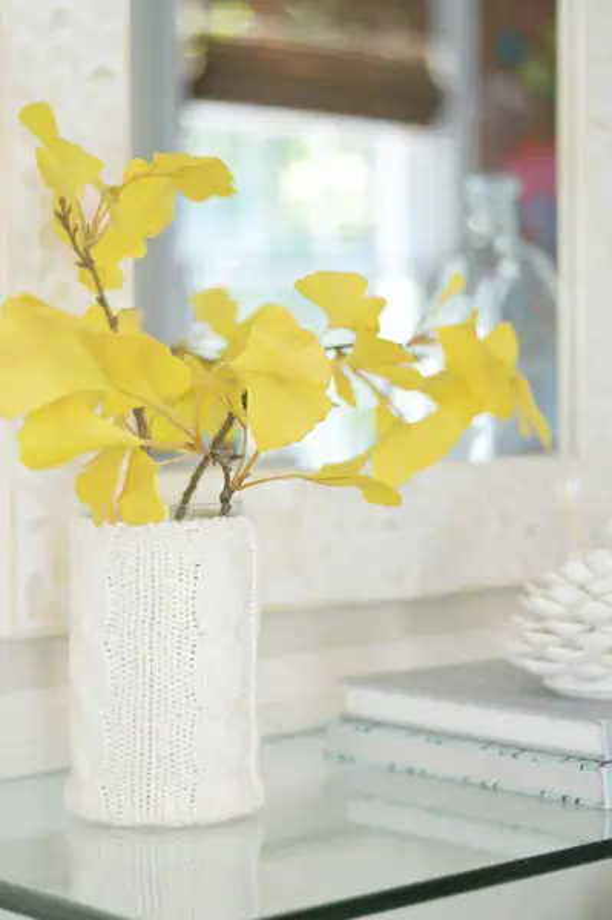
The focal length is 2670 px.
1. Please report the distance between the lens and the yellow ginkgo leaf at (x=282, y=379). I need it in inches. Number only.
51.9
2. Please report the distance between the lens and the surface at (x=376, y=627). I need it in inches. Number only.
68.5
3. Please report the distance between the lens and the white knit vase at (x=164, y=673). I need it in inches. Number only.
54.4
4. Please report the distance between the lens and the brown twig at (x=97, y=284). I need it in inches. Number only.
55.5
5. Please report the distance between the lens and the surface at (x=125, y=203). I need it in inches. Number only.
56.1
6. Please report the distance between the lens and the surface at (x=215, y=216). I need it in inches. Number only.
63.9
